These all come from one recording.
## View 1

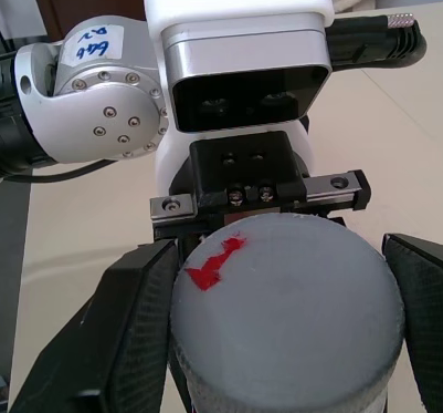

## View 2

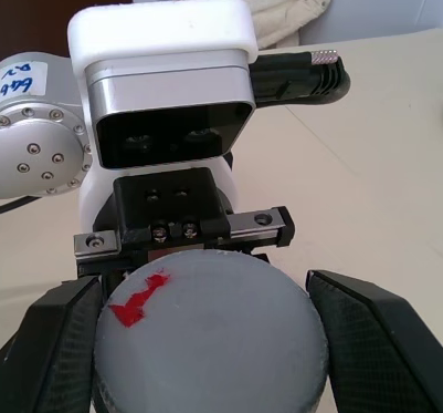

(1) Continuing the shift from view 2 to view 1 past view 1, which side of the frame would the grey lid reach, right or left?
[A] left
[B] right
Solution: B
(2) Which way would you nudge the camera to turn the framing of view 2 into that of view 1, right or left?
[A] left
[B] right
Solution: A
